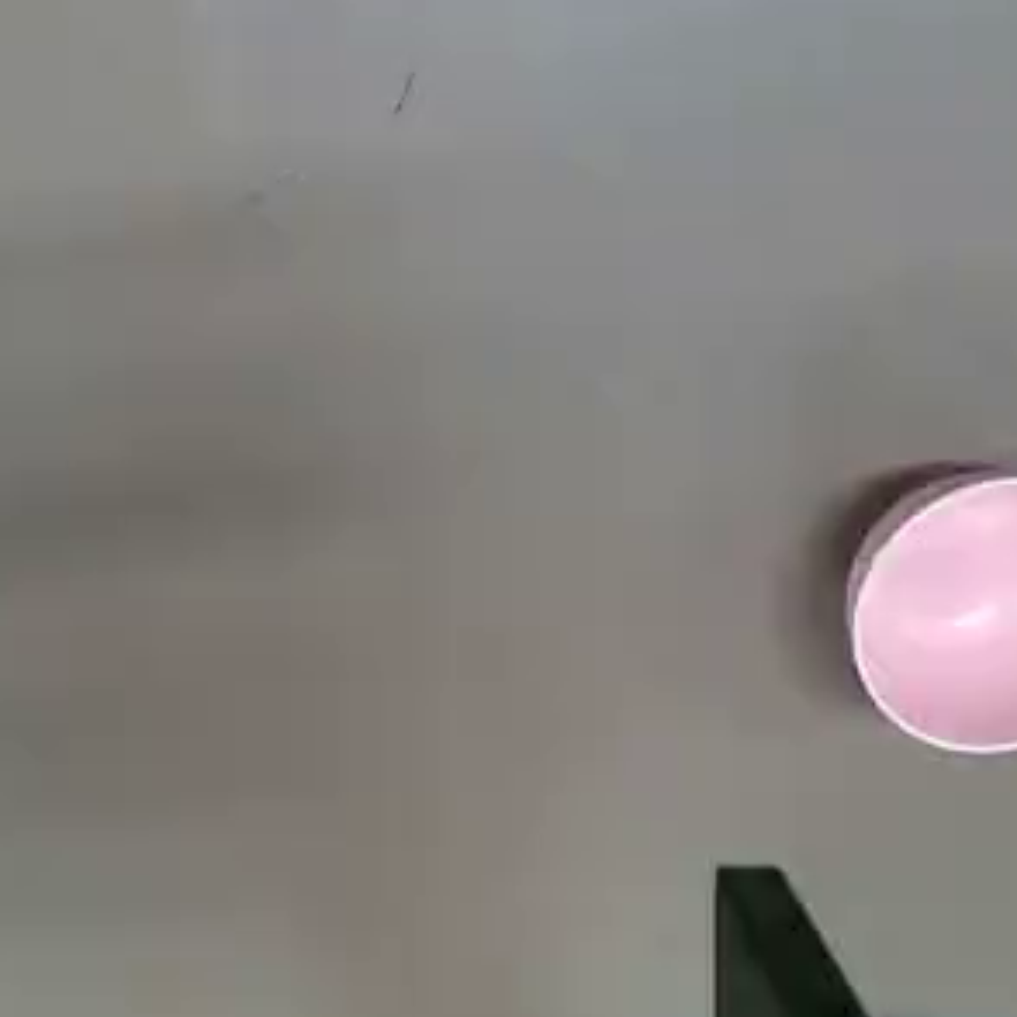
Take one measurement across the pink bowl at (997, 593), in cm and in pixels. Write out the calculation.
Real span: about 11.2 cm
Edge pixels: (999, 475), (999, 752)
Span in pixels = 752 - 475 = 277 px
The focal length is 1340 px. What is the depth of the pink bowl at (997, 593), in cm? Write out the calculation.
Depth = focal length * real span / span in pixels = 1340 * 11.2 / 277 = 54.2 cm
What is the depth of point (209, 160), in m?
0.525
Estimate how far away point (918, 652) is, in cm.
54.8
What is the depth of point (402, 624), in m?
0.576
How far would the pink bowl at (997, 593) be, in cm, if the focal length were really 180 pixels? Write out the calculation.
Depth = focal length * real span / span in pixels = 180 * 11.2 / 277 = 7.3 cm
